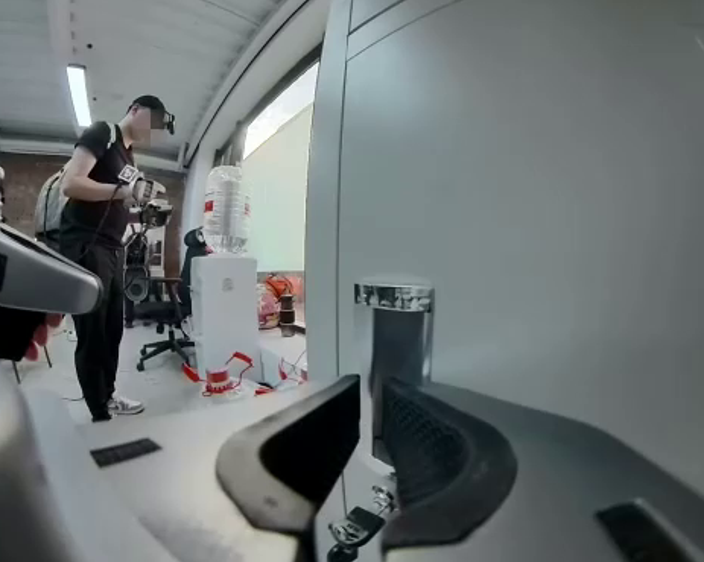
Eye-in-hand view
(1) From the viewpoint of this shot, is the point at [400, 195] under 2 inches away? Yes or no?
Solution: no
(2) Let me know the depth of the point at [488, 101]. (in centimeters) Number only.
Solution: 6.0
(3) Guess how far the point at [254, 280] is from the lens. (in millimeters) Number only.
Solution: 1120
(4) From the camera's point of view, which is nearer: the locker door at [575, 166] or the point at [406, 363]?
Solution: locker door at [575, 166]
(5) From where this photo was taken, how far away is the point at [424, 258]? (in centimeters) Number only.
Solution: 8.5
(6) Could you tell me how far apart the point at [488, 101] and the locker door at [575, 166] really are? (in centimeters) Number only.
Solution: 4.0
